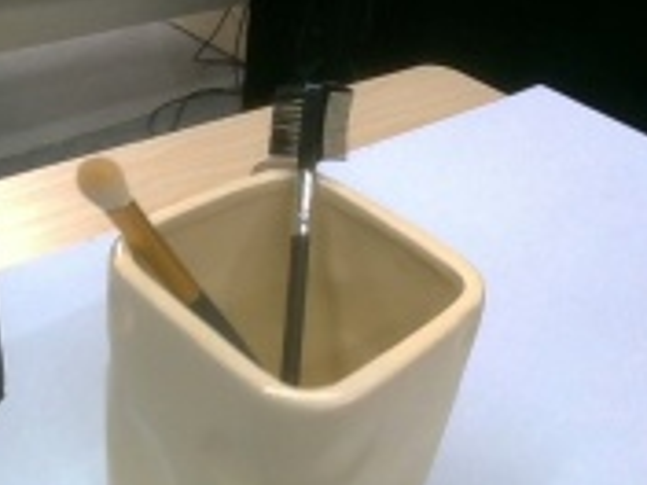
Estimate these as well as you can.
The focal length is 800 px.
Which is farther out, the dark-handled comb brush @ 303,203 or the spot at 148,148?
The spot at 148,148 is the farther one.

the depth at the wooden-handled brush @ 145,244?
The wooden-handled brush @ 145,244 sits about 0.207 m away.

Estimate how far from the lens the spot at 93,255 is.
It's about 0.378 m away.

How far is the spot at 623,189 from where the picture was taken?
I'd say 0.512 m.

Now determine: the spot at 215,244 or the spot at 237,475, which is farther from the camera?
The spot at 215,244.

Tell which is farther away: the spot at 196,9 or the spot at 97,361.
The spot at 196,9 is the farther one.

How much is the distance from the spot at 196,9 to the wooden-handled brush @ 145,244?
They're about 1.705 m apart.

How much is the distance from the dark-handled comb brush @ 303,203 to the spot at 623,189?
It's about 0.329 m.

